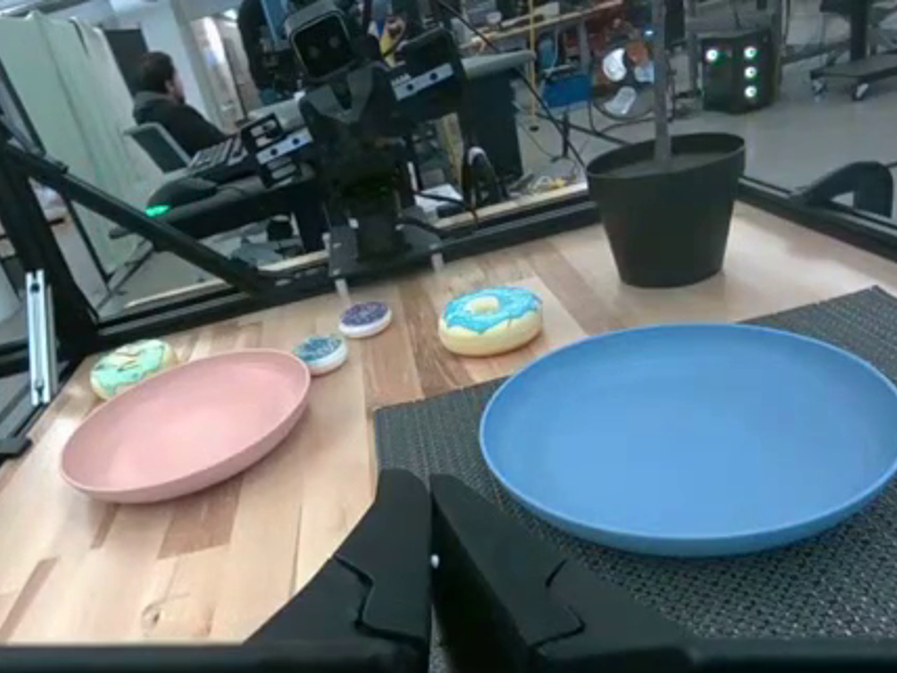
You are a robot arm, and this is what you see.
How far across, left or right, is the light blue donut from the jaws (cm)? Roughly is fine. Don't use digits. Eleven centimetres right
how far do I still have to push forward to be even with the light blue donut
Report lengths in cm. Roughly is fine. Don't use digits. Forty-two centimetres
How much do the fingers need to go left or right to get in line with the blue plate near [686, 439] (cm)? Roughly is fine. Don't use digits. Sixteen centimetres right
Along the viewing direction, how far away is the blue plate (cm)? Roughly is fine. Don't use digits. Thirty-six centimetres
